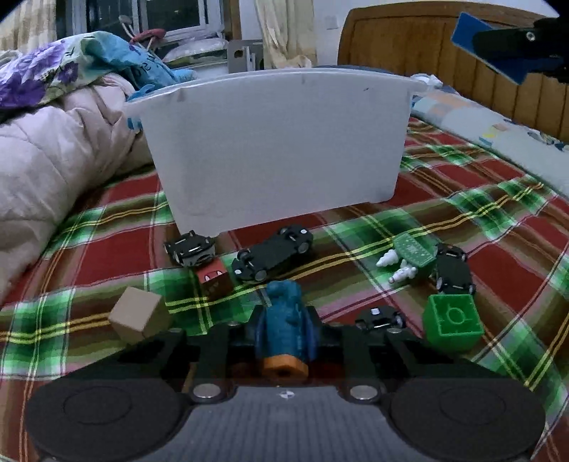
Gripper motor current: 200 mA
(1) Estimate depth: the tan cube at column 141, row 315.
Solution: 14.1 cm.
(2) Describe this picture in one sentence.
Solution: A black gripper holds a blue object over a bed where small toys and blocks lie in front of a white bin.
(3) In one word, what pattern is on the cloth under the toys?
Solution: Plaid
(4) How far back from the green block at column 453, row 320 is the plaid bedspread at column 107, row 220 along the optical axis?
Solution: 14.2 cm.
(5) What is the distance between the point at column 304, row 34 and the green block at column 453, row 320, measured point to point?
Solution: 224.7 cm.
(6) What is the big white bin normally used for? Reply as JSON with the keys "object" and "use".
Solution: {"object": "white bin", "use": "holding or storing things"}
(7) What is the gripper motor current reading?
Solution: 200 mA
